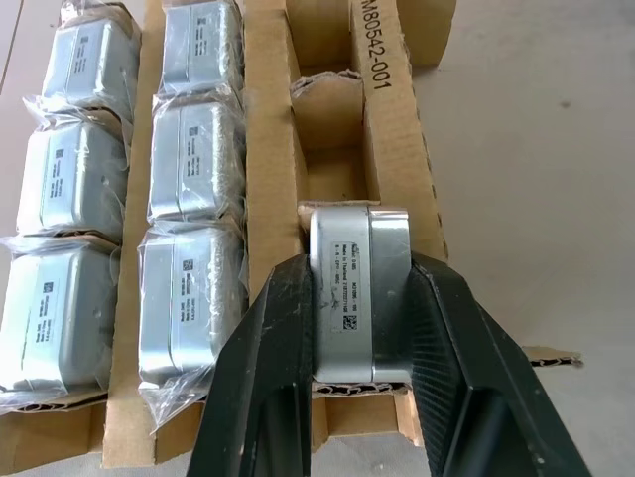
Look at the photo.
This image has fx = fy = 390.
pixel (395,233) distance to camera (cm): 9.0
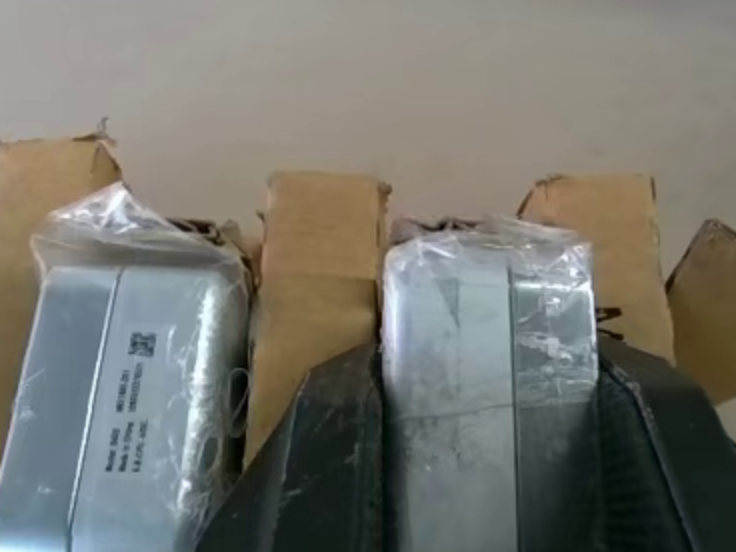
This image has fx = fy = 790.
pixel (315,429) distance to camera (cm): 7.6
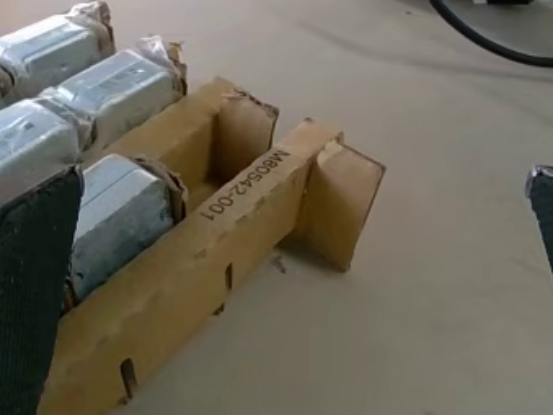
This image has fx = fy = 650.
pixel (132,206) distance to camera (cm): 18.7
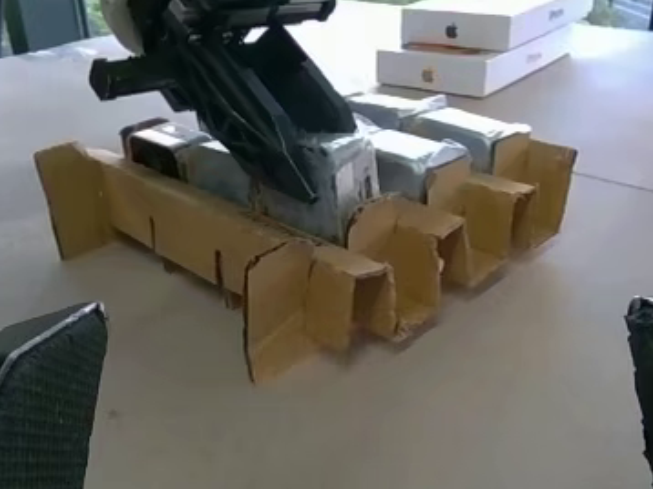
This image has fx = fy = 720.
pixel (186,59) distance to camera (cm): 25.6
